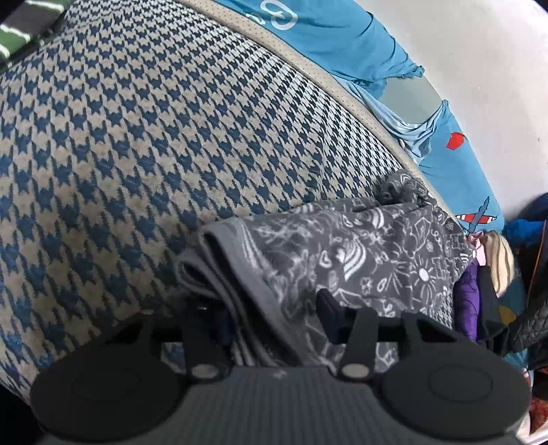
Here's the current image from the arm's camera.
So how far away from us is the surface at (365, 133) in this picture in m? Reply in plain English.
I'd say 0.423 metres.
For this image, determine the depth of the surface at (437, 67). Measure in m. Reply in plain English.
The depth is 0.412 metres.
How far back from the lens is the surface at (476, 376) in m? Reply in plain English.
Somewhere near 0.046 metres.
The surface at (437, 67) to the surface at (463, 164), how far in m? Reply in plain English.
roughly 0.255 metres
closest to cam between the surface at (178, 92) and the surface at (309, 230)? Reply in plain English.
The surface at (309, 230) is closer to the camera.
Which is closer: the surface at (161, 151), the surface at (463, 164)? Reply in plain English.
The surface at (161, 151) is nearer the lens.
